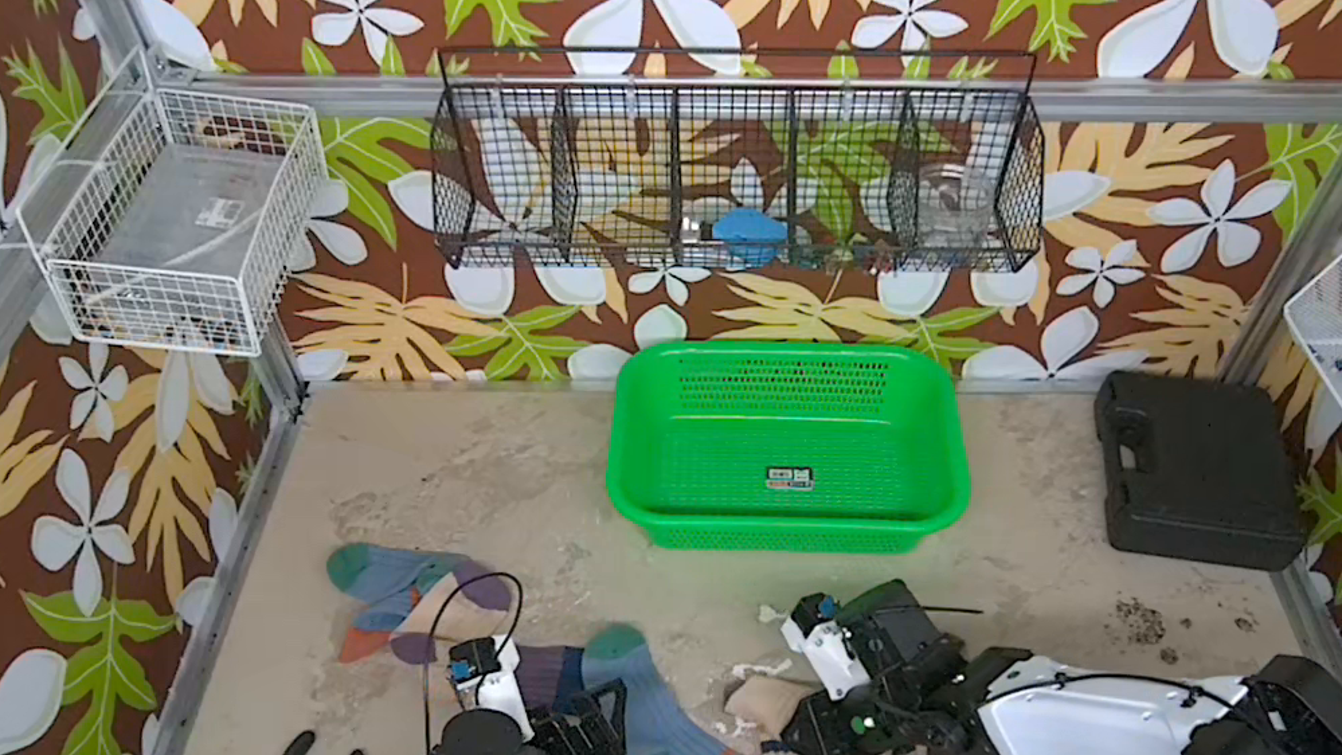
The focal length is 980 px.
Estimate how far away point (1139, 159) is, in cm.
102.5
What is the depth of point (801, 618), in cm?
87.2
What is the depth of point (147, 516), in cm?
97.2
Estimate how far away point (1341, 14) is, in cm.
90.5
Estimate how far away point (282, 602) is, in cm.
103.5
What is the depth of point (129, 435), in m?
0.944
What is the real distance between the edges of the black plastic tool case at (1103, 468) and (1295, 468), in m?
0.205
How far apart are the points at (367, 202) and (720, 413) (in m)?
0.458
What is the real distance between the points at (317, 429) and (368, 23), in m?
0.494
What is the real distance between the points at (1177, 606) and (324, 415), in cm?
102.0
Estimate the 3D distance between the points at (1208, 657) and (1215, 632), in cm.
5.5
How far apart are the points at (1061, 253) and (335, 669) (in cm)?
90.2
